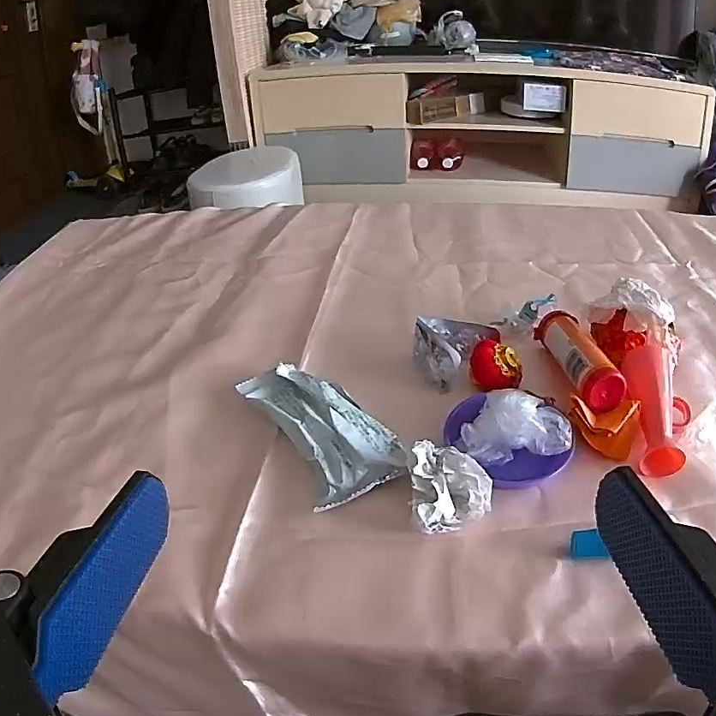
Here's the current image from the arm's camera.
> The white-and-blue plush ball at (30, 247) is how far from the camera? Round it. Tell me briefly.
I can't tell, because I don't see any white-and-blue plush ball.
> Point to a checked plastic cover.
I can't find the checked plastic cover in this picture.
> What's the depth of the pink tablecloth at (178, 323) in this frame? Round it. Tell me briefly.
Maybe 44 centimeters.
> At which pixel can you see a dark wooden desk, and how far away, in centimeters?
This image doesn't seem to have a dark wooden desk in it.
